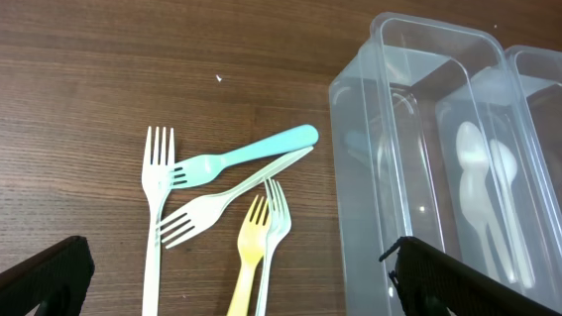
Suppose the arm on whichever side of the frame is closer handles the white fork near <156, 176>. Is that the right-side arm?
Answer: No
To correct an aim that landed on the yellow fork near <255, 228> when the white fork near <156, 176> was the target, which way in the image should it move, right or left?
Answer: Left
If paint floods the photo upward from the bottom, does the yellow fork near <255, 228> stay clear of it longer than the white fork near <156, 176>?
Answer: No
